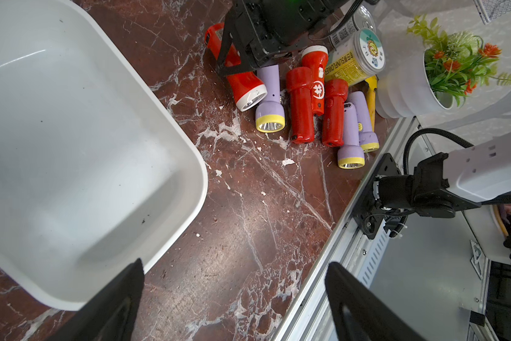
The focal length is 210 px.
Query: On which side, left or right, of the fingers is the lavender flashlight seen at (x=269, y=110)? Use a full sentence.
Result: Relative to my fingers, the lavender flashlight seen at (x=269, y=110) is on my right.
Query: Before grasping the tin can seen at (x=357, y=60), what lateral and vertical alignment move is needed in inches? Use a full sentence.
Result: For a straight-on approach to the tin can seen at (x=357, y=60), shift the end effector 9.0 inches to the right and 2.4 inches up.
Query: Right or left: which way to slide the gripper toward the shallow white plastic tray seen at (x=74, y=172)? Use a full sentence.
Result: With respect to the fingers, the shallow white plastic tray seen at (x=74, y=172) is located on the left.
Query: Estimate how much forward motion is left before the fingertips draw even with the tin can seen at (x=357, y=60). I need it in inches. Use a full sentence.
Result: Only counting the approach direction, the tin can seen at (x=357, y=60) is forward of the fingertip plane by 13.8 inches.
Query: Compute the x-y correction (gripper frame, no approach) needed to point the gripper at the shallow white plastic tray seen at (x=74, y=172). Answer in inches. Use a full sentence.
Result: The gripper should go 6.7 inches to the left and 1.1 inches down.
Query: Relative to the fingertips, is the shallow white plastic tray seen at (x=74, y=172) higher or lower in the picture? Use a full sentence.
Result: The shallow white plastic tray seen at (x=74, y=172) is higher in the picture.
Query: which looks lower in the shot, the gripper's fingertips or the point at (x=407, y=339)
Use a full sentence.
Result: In the shot, the point at (x=407, y=339) appears lower than the gripper's fingertips.
